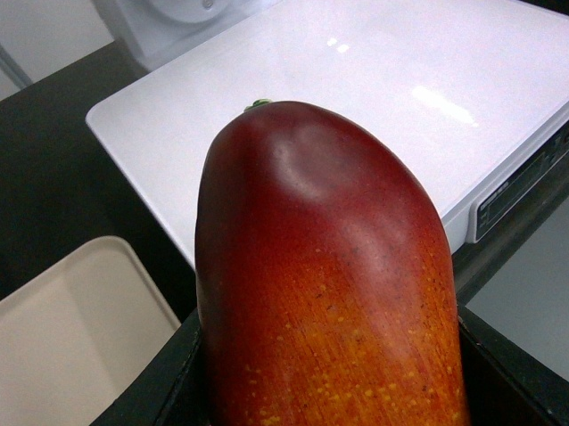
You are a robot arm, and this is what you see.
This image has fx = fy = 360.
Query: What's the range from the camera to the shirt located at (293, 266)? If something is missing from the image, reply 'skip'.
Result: skip
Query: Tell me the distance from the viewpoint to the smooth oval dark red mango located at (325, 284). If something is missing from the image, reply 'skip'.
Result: 2.5 inches.
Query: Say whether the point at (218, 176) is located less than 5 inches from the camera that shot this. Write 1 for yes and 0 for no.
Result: 1
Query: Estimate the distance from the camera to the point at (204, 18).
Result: 16.0 inches.
